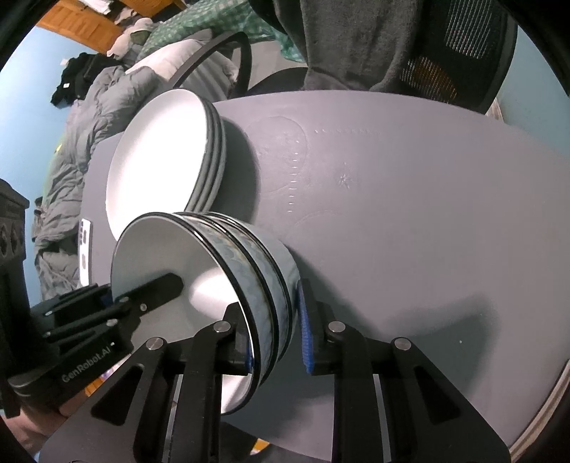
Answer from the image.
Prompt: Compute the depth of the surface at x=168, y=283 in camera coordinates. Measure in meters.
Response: 0.141 m

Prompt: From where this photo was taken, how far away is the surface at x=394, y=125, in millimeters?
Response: 141 mm

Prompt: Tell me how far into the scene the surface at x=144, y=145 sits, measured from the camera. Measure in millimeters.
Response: 214 mm

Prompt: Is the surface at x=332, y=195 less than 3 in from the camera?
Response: no

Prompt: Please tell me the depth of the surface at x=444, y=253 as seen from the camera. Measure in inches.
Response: 5.0 in

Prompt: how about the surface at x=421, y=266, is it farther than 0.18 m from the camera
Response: no

